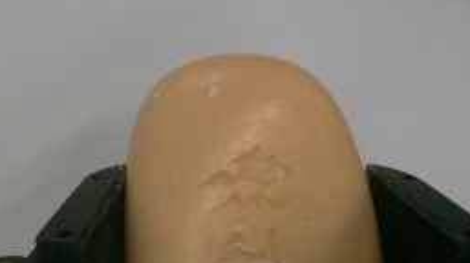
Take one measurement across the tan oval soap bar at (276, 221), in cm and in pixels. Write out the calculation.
Actual span ≈ 5.3 cm
Opposite edges: (127, 221), (373, 221)
Span in pixels = 373 - 127 = 246 px
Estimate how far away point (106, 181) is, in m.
0.090
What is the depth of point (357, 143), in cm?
16.7
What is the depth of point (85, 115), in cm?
16.9
